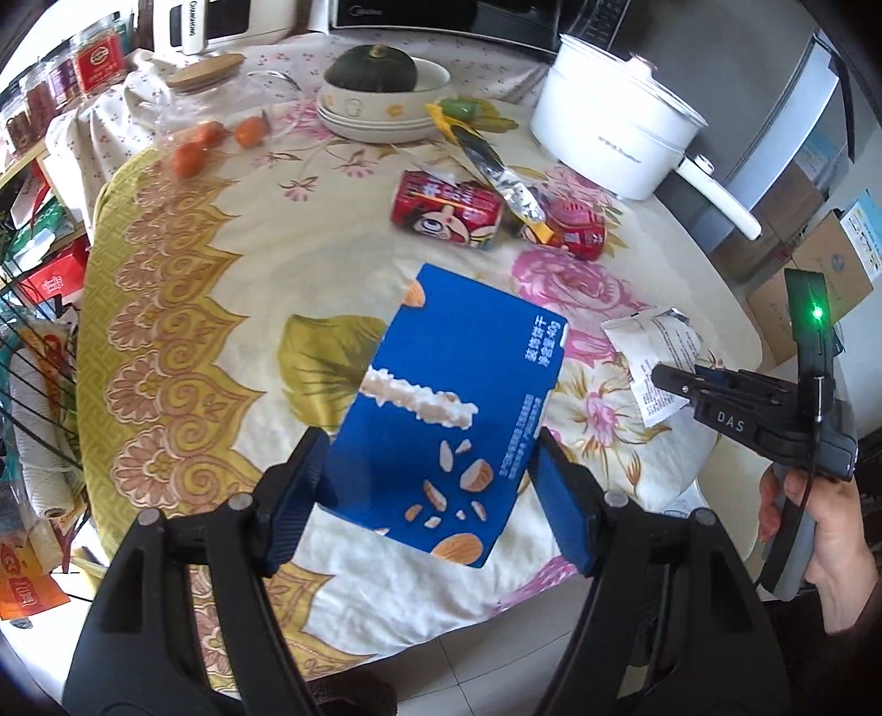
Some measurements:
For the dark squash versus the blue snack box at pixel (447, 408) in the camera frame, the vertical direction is up.
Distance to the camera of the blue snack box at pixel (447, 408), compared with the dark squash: closer.
